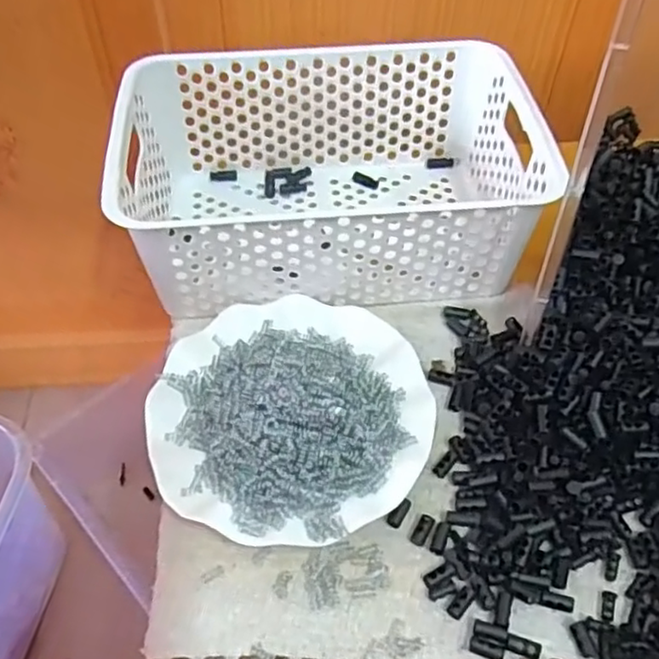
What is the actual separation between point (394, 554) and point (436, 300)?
203 millimetres

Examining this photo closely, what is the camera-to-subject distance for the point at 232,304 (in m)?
0.499

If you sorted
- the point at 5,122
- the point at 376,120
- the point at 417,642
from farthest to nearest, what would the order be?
1. the point at 5,122
2. the point at 376,120
3. the point at 417,642

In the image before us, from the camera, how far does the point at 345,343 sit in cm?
48.2

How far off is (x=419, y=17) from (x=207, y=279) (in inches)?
13.57

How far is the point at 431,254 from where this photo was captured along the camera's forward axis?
1.556ft

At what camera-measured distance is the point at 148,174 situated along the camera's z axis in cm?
54.2

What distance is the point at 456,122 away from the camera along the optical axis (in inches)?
23.73

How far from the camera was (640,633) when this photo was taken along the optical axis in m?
0.372

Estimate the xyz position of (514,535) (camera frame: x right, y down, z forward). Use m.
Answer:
(0.109, 0.121, 0.394)

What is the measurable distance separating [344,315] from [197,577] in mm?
207

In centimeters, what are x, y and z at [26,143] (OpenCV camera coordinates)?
(-32.2, -19.8, 71.3)

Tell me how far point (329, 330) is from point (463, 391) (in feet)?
0.345

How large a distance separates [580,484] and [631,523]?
38 mm

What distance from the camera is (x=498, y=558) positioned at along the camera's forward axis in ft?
1.290

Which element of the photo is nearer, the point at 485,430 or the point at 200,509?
the point at 200,509

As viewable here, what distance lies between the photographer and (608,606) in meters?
0.384

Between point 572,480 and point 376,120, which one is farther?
point 376,120

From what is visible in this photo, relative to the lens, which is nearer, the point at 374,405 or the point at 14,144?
the point at 374,405

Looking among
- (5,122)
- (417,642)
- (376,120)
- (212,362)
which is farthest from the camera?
(5,122)

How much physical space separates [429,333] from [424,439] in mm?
103

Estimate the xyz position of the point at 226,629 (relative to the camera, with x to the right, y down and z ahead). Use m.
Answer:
(-0.058, 0.169, 0.377)

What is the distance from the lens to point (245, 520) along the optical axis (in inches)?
15.63
